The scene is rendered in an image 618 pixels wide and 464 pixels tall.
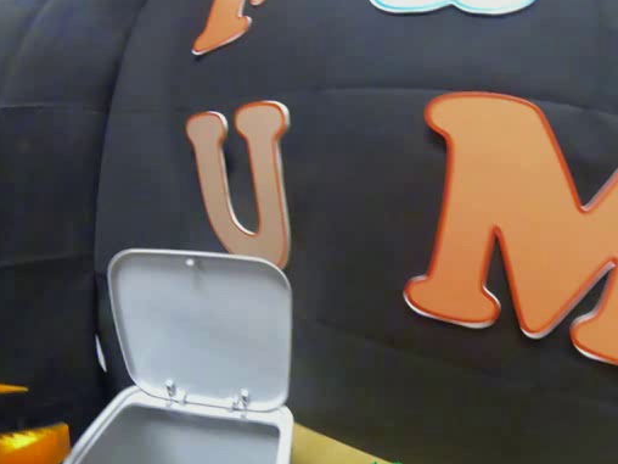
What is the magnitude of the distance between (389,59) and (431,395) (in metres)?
0.54

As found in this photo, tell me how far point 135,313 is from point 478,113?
1.460 feet

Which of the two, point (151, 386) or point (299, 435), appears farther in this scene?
point (299, 435)

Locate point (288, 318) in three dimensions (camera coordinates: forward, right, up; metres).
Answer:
(0.375, -0.021, -0.096)

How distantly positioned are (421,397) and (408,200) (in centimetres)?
33.1

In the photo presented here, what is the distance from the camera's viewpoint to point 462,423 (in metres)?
0.48

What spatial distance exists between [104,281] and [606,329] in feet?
3.30

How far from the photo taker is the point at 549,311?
37.9 cm

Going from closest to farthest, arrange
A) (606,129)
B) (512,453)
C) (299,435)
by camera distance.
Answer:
(606,129) → (512,453) → (299,435)

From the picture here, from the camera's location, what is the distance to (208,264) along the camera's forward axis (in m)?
0.36

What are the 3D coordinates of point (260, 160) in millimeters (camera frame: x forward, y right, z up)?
(599, -76, 129)

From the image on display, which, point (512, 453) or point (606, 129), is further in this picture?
point (512, 453)

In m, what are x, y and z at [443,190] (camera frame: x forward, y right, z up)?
(0.442, 0.156, 0.060)

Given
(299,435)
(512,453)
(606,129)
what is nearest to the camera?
(606,129)

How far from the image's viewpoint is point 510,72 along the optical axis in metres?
0.36

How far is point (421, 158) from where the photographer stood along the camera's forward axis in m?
0.45

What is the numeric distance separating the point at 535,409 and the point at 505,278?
21.8 cm

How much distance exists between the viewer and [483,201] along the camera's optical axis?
1.348 feet

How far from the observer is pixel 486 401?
44.8 cm

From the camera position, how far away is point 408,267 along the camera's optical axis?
49.0 cm

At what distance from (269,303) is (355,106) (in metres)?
0.31

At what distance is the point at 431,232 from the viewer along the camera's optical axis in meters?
0.46

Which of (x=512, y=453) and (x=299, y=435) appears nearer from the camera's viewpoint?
(x=512, y=453)
